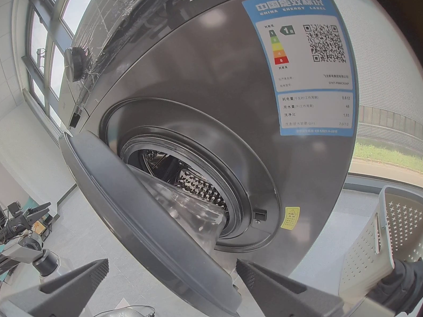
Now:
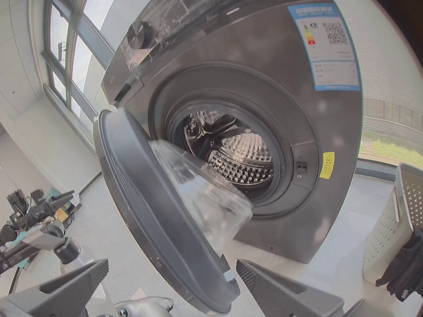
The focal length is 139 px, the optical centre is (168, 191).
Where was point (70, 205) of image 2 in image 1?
[48, 216]
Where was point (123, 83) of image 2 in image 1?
[72, 112]
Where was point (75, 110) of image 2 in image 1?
[53, 117]
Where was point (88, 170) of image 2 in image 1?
[65, 179]
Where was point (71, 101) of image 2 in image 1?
[49, 107]
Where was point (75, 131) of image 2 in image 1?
[52, 138]
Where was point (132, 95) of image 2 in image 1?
[83, 123]
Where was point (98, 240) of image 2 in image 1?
[75, 255]
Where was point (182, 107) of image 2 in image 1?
[128, 142]
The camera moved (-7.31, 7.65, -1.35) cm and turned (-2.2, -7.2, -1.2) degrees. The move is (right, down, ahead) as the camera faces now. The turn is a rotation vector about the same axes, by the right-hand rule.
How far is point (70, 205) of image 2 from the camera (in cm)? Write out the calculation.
Same point in image 1: (48, 216)
Lens distortion: too large to triangulate
Depth by eye ~ 261.9 cm
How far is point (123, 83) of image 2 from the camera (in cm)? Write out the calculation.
Same point in image 1: (72, 112)
Lens distortion: too large to triangulate
Depth by eye ~ 29.3 cm
